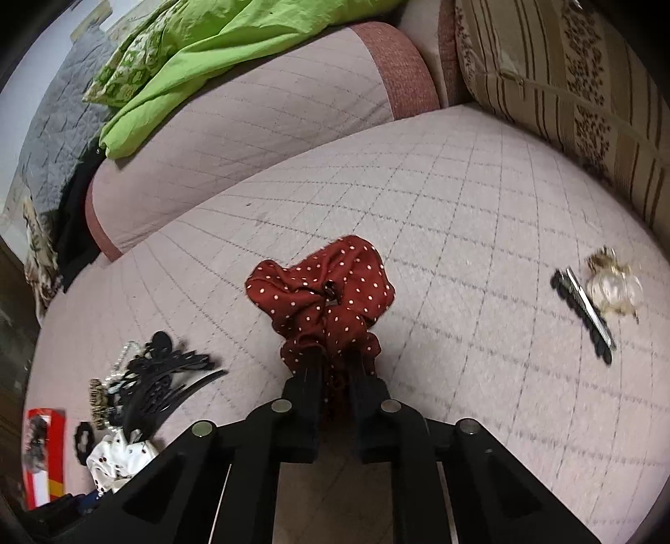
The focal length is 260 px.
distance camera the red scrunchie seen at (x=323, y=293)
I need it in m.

0.126 m.

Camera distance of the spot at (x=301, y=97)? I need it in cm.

31.2 cm.

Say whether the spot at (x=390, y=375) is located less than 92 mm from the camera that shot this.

No.

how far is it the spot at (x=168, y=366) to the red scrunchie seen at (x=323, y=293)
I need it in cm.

11.6 cm.

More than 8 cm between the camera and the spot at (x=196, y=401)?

Yes.

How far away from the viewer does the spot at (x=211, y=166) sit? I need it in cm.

36.5 cm.

